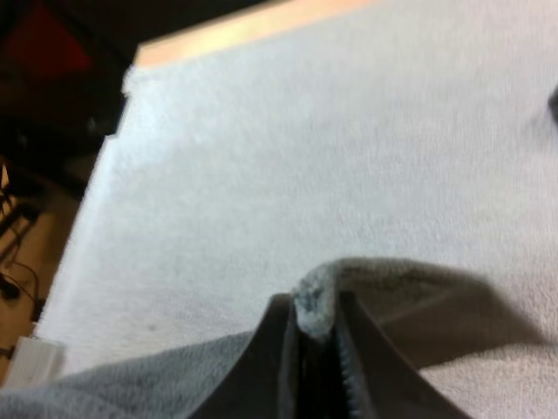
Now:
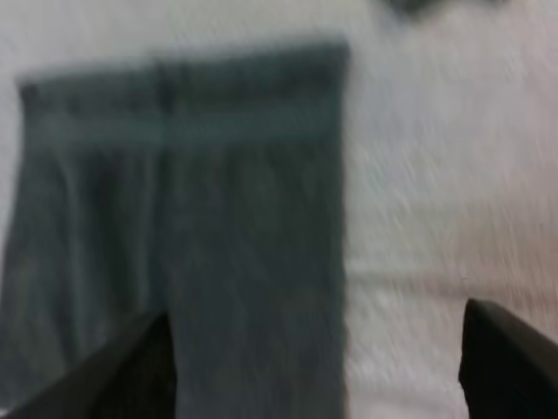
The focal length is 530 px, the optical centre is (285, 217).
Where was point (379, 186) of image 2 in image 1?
out of view
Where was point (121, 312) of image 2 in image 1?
out of view
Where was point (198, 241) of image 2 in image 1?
out of view
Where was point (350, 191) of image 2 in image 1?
out of view
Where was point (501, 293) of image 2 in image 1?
out of view
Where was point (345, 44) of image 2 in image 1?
out of view
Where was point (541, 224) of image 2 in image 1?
out of view
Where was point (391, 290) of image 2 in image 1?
out of view
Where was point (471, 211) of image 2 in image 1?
out of view
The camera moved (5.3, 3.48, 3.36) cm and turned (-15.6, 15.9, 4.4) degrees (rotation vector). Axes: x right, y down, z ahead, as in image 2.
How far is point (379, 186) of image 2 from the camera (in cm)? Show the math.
In image 1: out of view, so can't triangulate
Depth by eye ≈ 34.6 cm
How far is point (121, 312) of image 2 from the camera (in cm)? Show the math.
In image 1: out of view, so can't triangulate
Depth by eye ≈ 39.1 cm
